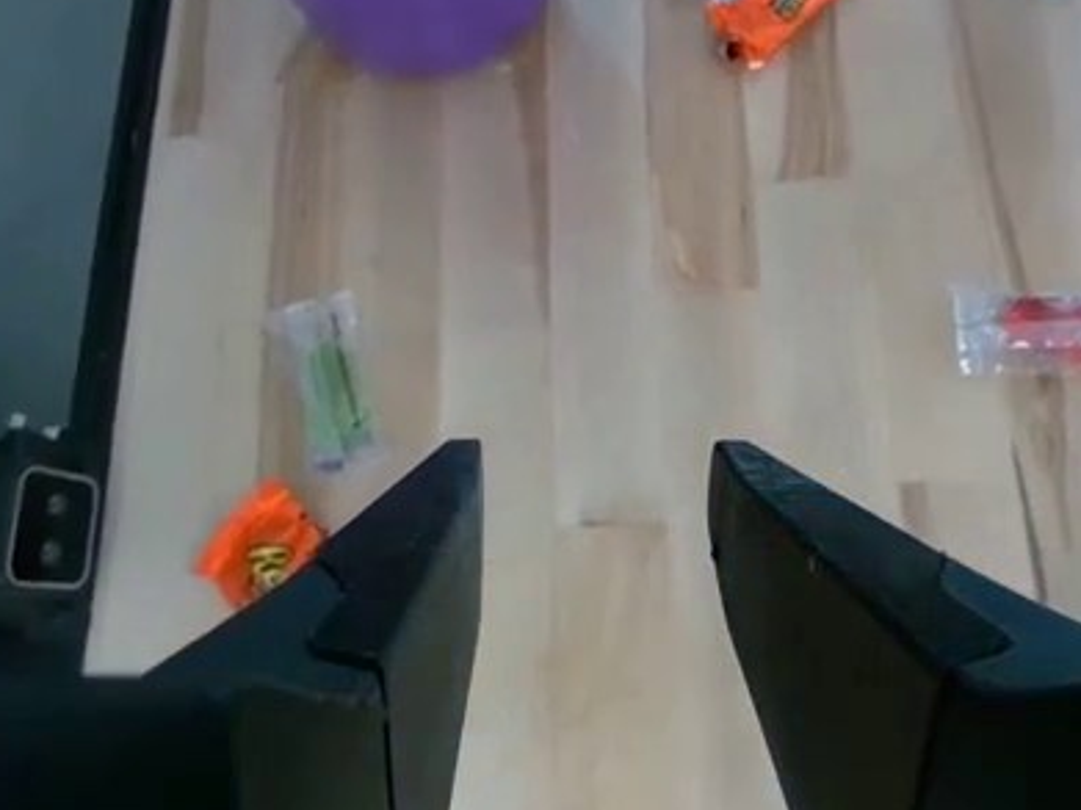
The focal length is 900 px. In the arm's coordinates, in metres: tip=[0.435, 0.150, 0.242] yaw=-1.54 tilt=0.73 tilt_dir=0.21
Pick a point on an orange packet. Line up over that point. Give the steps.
Orange packet: at (756, 15)
Going straight down, the gripper lands at: (671, 617)
Error right in the image ≈ 0.051 m
Error up in the image ≈ 0.250 m
Image right, in the arm's axes = (cos(yaw), sin(yaw)) = (cos(-1.54), sin(-1.54)) = (0.031, -1.000)
Image up, in the arm's axes = (-sin(yaw), cos(yaw)) = (1.000, 0.031)
Move = error right · image right + error up · image up = 0.051 · (0.031, -1.000) + 0.250 · (1.000, 0.031) = (0.252, -0.043) m
Target = tip + move = (0.435, 0.150) + (0.252, -0.043) = (0.687, 0.107) m
Length of the move = √(0.252² + (-0.043)²) = 0.256 m
Already lined up (within 0.02 m)? 0.256 ≥ 0.02, so no
